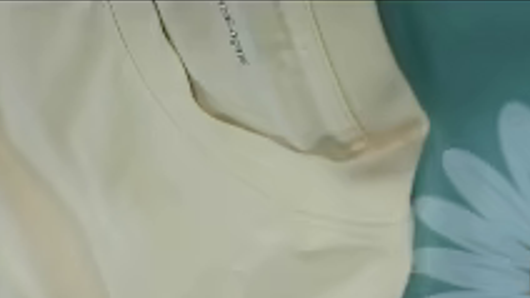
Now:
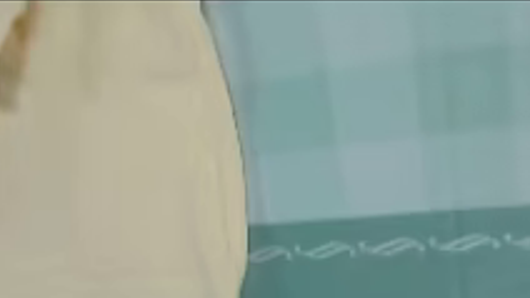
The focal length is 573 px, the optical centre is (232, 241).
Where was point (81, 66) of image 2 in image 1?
out of view
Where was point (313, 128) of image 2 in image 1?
out of view
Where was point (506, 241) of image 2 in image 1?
out of view
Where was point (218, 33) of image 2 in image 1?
out of view
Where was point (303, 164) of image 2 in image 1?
out of view
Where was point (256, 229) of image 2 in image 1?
out of view
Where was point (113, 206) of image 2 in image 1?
out of view
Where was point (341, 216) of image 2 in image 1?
out of view
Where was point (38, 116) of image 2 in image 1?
out of view
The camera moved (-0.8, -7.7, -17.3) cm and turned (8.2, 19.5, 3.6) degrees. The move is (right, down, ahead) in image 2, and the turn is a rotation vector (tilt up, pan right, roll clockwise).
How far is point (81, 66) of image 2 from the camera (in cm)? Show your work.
In image 1: out of view, so can't triangulate
Depth by eye ≈ 32.6 cm
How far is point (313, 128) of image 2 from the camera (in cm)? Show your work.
In image 1: out of view, so can't triangulate
Depth by eye ≈ 30.8 cm
